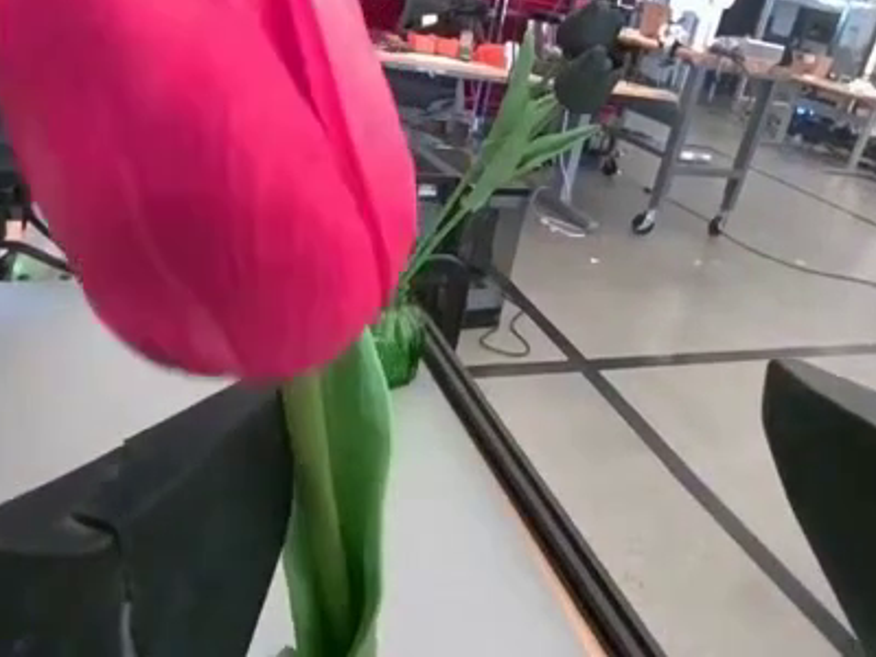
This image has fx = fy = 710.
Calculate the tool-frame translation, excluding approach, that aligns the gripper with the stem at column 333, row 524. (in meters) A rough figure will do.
0.03 m left and 0.02 m down.
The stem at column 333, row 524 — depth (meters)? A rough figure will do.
Around 0.10 m.
